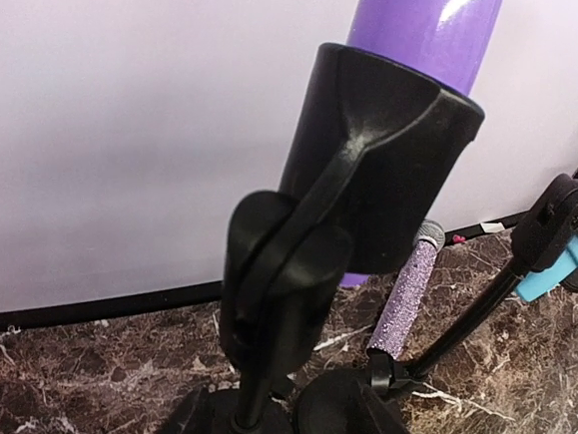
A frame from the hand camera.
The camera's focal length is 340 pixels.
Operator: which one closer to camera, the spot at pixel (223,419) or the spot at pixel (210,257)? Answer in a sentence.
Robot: Looking at the spot at pixel (223,419) and the spot at pixel (210,257), what sits nearer the lens is the spot at pixel (223,419).
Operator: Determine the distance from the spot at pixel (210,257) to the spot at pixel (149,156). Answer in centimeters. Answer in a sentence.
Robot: Measured in 3D, the distance from the spot at pixel (210,257) to the spot at pixel (149,156) is 15.0 cm.
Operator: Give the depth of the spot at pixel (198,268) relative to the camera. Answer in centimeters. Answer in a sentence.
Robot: The distance between the lens and the spot at pixel (198,268) is 37.3 cm.
